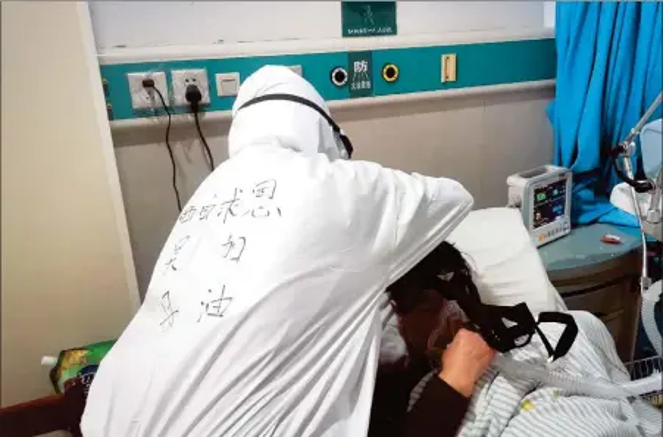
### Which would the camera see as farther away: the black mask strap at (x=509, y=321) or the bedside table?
The bedside table is the more distant one.

